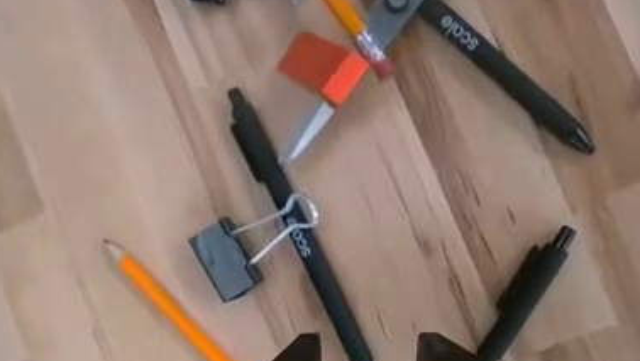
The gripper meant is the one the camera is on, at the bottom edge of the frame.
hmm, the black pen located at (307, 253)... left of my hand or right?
left
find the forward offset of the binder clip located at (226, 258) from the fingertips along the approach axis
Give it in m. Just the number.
0.128
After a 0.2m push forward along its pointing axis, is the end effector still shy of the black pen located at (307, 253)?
no
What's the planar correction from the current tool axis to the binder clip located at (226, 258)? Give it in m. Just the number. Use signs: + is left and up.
[0.054, -0.028]
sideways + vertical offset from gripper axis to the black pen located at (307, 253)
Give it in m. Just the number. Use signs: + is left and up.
[0.019, -0.025]
